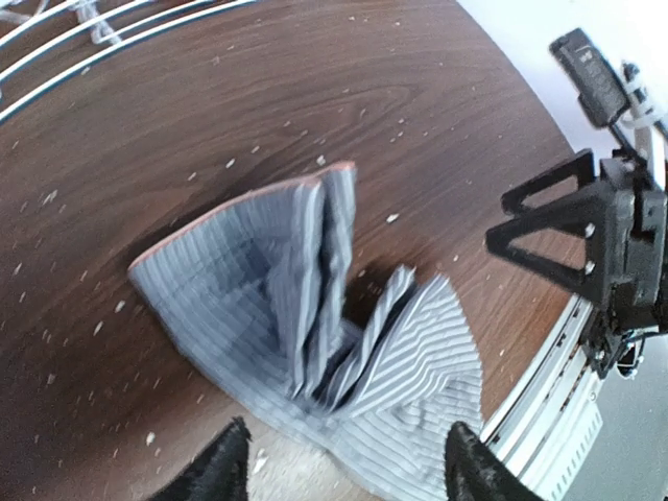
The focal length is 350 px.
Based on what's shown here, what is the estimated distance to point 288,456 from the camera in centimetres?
19.0

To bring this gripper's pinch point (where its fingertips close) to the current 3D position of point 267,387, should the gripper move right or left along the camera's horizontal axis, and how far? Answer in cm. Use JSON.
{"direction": "left", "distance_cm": 4.4}

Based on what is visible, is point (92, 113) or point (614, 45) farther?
point (614, 45)

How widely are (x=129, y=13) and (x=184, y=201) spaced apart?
201 mm

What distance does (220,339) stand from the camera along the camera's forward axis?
0.184 meters

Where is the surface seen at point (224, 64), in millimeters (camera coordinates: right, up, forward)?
(-96, 158, 242)

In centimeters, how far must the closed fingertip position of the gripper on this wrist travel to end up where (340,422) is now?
10.9

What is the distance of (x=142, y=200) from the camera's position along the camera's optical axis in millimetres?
195

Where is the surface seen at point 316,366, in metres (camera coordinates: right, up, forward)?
(-0.012, -0.048, 0.155)

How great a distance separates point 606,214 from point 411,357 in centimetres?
13.8

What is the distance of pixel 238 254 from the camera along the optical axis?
197 mm

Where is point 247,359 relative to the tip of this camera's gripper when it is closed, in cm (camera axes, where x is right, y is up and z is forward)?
(-5.5, -0.3, 9.4)

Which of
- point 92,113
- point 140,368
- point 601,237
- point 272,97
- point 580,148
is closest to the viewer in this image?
point 601,237

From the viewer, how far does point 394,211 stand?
0.266m

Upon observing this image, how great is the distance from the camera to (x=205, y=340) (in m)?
0.181

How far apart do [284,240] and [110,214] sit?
0.393 ft

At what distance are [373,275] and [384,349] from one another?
0.212ft

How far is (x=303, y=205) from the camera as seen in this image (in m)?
0.151

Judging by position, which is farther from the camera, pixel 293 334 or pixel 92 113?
pixel 92 113

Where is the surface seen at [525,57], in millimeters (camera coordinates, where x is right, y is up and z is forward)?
(279, 311, 428)

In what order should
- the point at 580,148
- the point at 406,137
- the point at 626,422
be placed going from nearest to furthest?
the point at 406,137
the point at 626,422
the point at 580,148

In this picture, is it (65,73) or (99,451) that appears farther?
(65,73)

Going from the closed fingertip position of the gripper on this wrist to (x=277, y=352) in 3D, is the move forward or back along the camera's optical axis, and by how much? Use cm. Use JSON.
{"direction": "forward", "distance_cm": 10.0}

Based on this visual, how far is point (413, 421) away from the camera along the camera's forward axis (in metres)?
0.213

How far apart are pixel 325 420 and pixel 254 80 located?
0.250 metres

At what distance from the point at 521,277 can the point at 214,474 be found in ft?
1.030

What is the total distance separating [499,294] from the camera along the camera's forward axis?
28.8 cm
